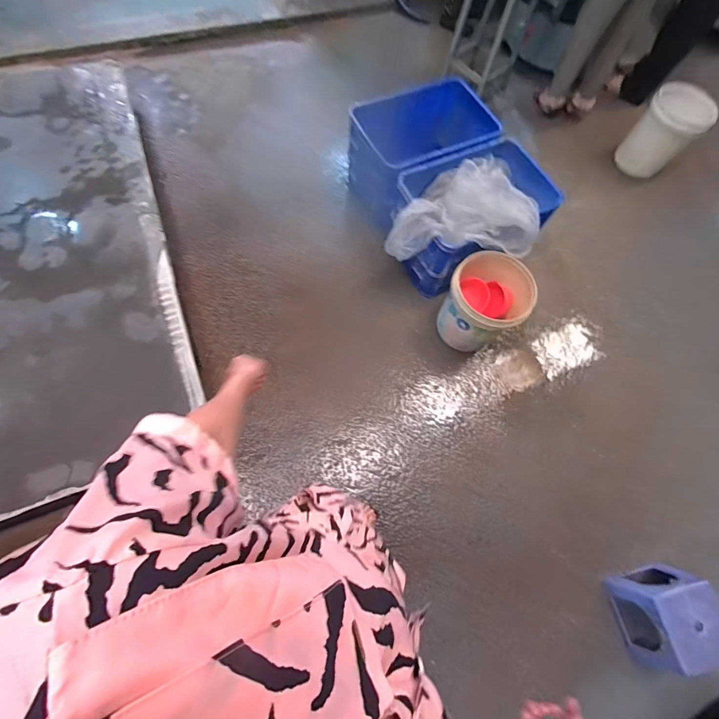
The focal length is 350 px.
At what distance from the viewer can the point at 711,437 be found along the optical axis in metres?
1.644

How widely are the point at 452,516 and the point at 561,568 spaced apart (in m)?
0.456

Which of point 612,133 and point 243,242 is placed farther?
point 612,133

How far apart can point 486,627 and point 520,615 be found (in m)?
0.135

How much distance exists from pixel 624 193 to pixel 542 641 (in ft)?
7.125

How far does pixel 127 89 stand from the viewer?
6.499 ft

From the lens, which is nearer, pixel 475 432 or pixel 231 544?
pixel 231 544

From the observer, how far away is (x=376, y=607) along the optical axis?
0.248m

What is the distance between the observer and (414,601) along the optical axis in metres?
1.224

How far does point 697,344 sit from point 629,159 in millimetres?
1054

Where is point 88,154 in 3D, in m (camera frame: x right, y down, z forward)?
(-1.333, -1.011, 1.729)

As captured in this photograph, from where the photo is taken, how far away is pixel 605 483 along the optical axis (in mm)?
1459

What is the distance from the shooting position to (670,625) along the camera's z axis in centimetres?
109.5

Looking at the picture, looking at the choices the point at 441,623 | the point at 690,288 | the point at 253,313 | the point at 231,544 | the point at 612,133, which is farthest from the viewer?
the point at 612,133

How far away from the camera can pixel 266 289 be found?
1.632 metres

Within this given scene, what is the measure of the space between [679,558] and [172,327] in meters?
2.377

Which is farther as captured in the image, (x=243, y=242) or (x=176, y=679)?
(x=243, y=242)

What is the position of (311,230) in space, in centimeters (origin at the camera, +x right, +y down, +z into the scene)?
(-24.5, -65.6, 179.1)

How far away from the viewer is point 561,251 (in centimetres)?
183.1

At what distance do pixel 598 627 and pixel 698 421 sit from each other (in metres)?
1.113

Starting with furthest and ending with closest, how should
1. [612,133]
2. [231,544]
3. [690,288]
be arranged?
[612,133] > [690,288] > [231,544]

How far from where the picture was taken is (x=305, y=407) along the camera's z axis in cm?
143.2

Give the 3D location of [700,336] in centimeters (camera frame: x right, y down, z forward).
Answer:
(164.3, -11.0, 169.5)
